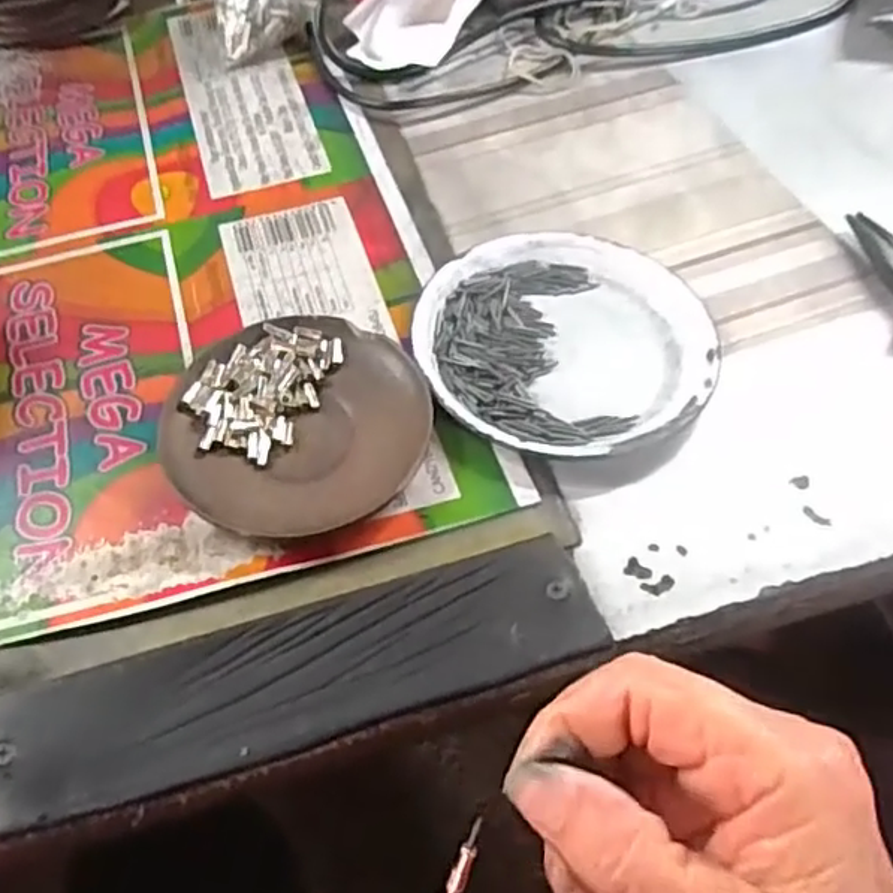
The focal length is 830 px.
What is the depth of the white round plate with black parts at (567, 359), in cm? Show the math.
Edge pixels: (410, 340), (720, 340)
Real size ≈ 14.4 cm
Size in pixels = 720 - 410 = 310 px
Distance from the camera = focal length * real size / size in pixels = 830 * 14.4 / 310 = 38.6 cm
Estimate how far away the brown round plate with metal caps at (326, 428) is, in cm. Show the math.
Edge pixels: (157, 431), (435, 431)
Real size ≈ 12.2 cm
Size in pixels = 435 - 157 = 278 px
Distance from the camera = focal length * real size / size in pixels = 830 * 12.2 / 278 = 36.4 cm
